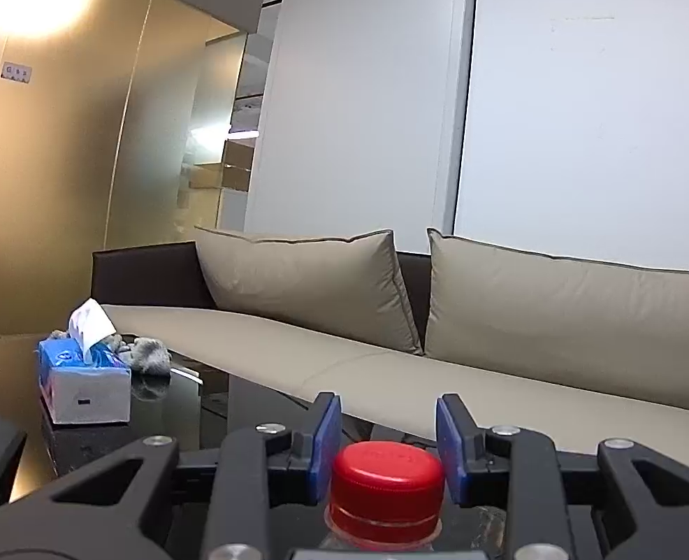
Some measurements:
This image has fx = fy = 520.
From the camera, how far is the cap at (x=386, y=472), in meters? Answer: About 0.114 m from the camera.
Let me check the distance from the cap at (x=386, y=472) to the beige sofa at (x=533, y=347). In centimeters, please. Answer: Roughly 130.5 cm in a straight line.
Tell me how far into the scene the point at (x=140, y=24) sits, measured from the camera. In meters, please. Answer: The camera is 3.080 m from the point at (x=140, y=24).
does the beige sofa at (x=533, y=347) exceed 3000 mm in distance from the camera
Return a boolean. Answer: false
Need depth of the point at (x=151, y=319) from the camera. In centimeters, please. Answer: The depth is 156.7 cm.
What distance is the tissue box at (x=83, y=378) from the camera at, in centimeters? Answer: Close to 55.8 cm.
